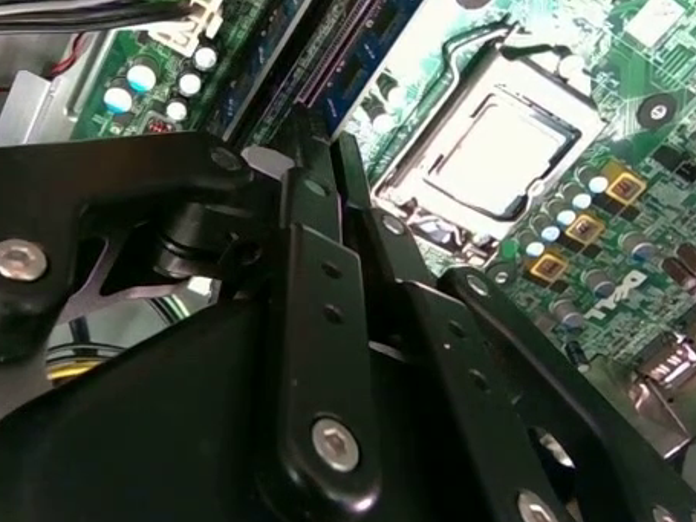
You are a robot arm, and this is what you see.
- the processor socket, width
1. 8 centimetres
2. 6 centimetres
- 2.
